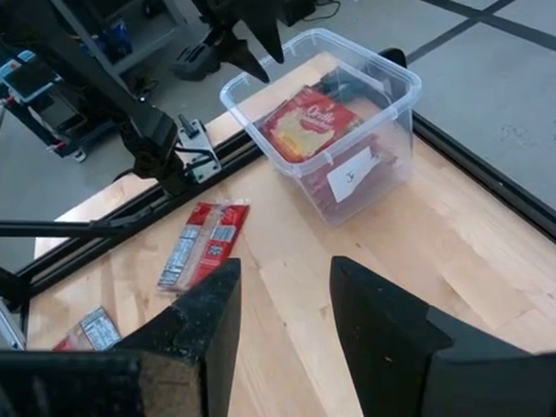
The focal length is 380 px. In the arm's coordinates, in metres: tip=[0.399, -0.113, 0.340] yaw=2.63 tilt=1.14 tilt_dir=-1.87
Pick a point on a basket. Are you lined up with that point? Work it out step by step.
Basket: at (364, 169)
Where the gripper would land if it went straight down: below the image
Gap right in the image ~ 0.025 m
Gap up in the image ~ 0.285 m
Image right, in the arm's axes = (cos(yaw), sin(yaw)) = (cos(2.63), sin(2.63)) = (-0.872, 0.490)
Image up, in the arm's axes = (-sin(yaw), cos(yaw)) = (-0.490, -0.872)
Move = gap right * image right + gap up * image up = 0.025 * (-0.872, 0.490) + 0.285 * (-0.490, -0.872) = (-0.161, -0.236) m
Target = tip + move = (0.399, -0.113) + (-0.161, -0.236) = (0.238, -0.349) m
Distance to move = sqrt((-0.161)**2 + (-0.236)**2) = 0.286 m
Lined up (within 0.02 m)? 0.286 >= 0.02, so no
